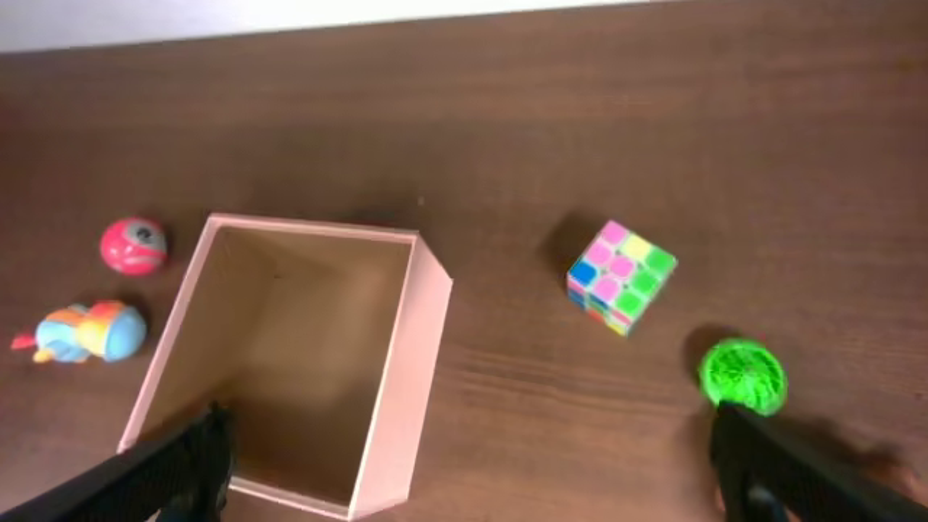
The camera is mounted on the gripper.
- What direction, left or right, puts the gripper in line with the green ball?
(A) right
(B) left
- (A)
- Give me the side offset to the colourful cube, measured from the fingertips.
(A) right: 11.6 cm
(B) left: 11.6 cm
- (A)
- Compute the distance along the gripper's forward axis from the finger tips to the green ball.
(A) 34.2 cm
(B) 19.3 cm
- (B)
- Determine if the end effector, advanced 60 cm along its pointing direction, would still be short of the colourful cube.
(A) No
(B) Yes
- (A)
